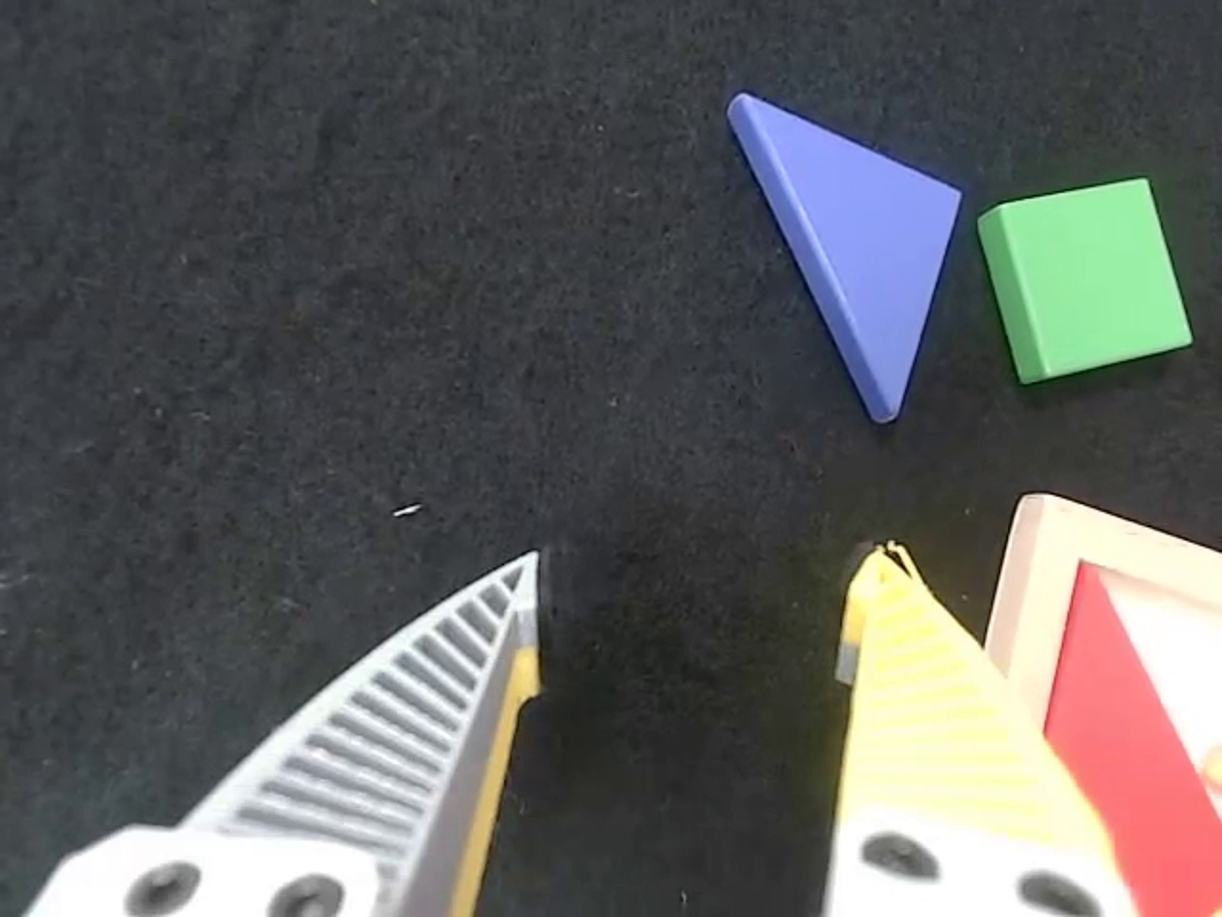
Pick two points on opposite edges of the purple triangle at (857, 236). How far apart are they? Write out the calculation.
True size ≈ 3.6 cm
Edges: (796, 266), (958, 189)
Size in the image = √((958 − 796)² + (266 − 189)²) = 179 px
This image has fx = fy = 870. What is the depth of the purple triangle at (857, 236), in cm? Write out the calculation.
Distance = focal length × true size / size in the image = 870 × 3.6 / 179 = 17.5 cm
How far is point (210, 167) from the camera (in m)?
0.147
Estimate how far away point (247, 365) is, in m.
0.144
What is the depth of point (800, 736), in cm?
15.5
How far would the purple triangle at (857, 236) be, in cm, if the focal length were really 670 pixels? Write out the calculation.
Distance = focal length × true size / size in the image = 670 × 3.6 / 179 = 13.5 cm
